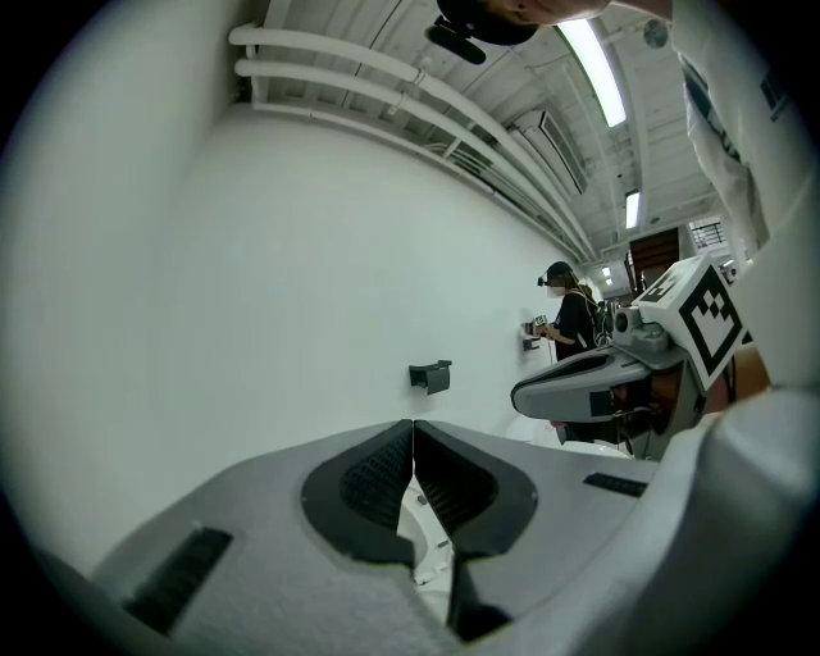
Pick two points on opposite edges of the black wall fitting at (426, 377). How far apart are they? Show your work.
Real size ≈ 17.8 cm
Endpoints: (409, 377), (449, 377)
Apparent size = 449 − 409 = 40 px
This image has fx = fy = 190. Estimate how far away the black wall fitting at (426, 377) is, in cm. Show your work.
Depth = focal length × real size / apparent size = 190 × 17.8 / 40 = 84.5 cm
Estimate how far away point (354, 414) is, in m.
0.708
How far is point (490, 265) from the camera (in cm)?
134.3
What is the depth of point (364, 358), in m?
0.767
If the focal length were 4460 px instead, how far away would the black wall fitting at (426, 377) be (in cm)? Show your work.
Depth = focal length × real size / apparent size = 4460 × 17.8 / 40 = 1984.7 cm
